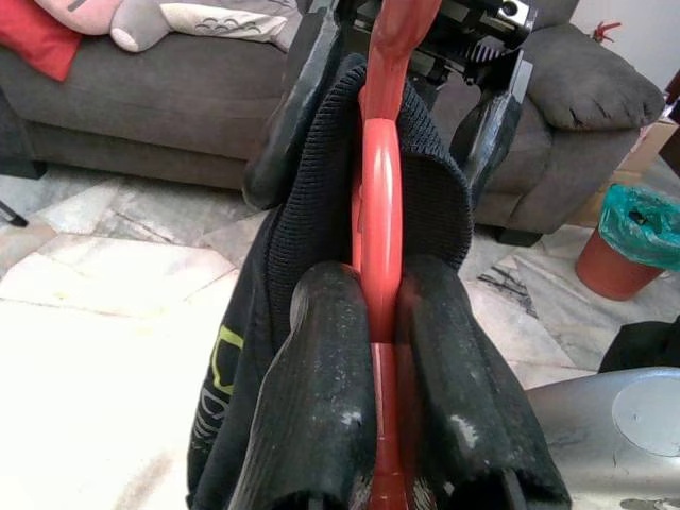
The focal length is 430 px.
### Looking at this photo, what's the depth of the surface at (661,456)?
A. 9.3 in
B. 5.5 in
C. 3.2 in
A.

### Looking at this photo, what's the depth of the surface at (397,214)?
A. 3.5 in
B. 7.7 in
A.

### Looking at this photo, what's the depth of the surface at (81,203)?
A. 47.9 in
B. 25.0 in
A.

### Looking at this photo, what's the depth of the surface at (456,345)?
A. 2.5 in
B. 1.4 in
A.

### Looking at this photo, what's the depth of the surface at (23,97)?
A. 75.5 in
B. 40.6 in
B.

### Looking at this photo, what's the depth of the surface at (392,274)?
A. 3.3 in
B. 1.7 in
A.

